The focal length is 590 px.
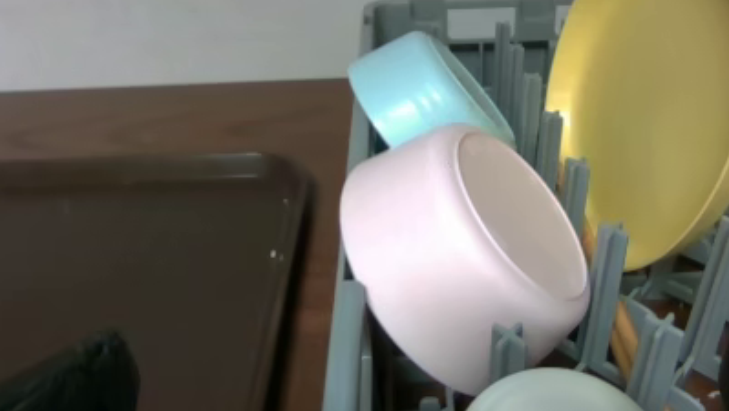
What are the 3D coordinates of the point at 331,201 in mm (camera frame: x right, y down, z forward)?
(-22, -3, 429)

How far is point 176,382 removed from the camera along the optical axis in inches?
12.09

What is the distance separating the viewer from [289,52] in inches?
23.71

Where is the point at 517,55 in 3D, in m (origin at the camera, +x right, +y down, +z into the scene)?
(0.111, -0.108, 0.414)

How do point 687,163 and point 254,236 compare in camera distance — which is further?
point 254,236

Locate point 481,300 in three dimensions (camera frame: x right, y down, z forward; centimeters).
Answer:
(4.1, 3.3, 20.8)

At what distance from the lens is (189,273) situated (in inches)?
14.69

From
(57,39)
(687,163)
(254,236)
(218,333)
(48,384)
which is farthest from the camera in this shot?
(57,39)

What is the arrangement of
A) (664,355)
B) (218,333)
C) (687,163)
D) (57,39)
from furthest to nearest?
(57,39)
(218,333)
(687,163)
(664,355)

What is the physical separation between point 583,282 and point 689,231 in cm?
4.8

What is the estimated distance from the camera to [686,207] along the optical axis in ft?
0.846

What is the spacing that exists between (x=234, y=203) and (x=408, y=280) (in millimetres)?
244

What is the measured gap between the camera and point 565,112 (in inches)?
14.45

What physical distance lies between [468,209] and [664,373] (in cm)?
9.1

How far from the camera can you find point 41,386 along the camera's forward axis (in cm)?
7.8

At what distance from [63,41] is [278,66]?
0.699 feet

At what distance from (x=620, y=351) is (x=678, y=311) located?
6.4cm

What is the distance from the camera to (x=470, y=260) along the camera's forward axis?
8.14 inches

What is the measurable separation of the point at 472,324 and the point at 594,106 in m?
0.201

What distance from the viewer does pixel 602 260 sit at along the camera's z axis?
0.804 ft

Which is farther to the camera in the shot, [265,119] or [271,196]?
[265,119]

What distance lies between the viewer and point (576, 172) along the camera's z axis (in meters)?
0.287

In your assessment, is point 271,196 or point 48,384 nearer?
point 48,384
